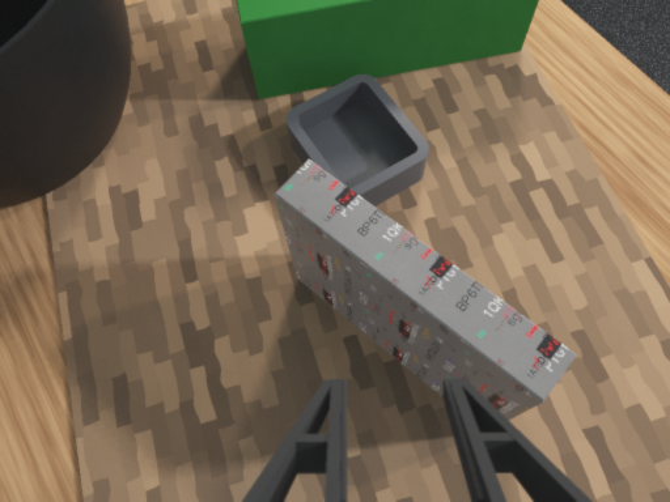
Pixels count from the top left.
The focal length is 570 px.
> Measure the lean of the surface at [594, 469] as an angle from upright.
90°
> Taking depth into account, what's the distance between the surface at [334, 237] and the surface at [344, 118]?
171 mm
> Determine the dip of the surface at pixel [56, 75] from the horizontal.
88°
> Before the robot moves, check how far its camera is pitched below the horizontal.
66°
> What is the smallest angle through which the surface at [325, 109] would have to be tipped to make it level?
89°
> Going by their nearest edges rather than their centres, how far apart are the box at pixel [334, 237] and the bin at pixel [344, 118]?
28 mm
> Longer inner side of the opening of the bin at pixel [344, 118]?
65 mm
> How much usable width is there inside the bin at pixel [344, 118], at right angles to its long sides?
54 mm
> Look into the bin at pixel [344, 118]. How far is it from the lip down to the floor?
20 mm
